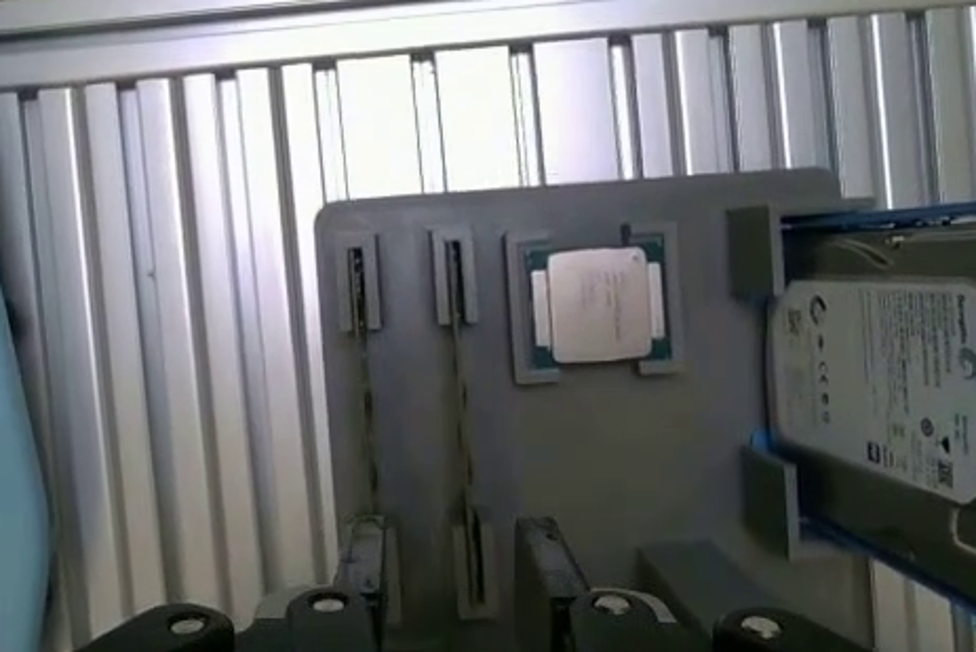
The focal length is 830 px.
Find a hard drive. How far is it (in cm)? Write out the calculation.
Position in the image: (918, 338)
Edge pixels: (915, 222), (915, 572)
Size in the image = 572 - 222 = 350 px
Actual size: about 10.2 cm
Distance = focal length * actual size / size in the image = 830 * 10.2 / 350 = 24.2 cm
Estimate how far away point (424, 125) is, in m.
0.336
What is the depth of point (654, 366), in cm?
31.5
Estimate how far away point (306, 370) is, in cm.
33.6
